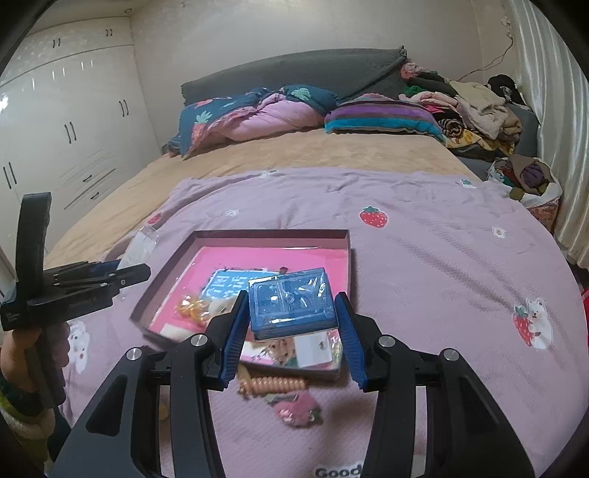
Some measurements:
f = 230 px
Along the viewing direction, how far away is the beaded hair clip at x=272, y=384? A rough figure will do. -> around 20 centimetres
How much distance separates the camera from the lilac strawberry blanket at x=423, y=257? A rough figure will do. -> around 31 centimetres
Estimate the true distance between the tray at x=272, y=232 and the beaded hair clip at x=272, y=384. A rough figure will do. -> around 25 centimetres
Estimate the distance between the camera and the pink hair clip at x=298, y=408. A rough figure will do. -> around 17 centimetres
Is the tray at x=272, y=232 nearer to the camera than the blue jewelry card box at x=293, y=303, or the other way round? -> the blue jewelry card box
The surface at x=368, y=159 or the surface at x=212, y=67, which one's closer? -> the surface at x=368, y=159
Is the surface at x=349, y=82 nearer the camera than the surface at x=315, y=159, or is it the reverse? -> the surface at x=315, y=159
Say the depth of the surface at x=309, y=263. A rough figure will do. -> around 36 centimetres
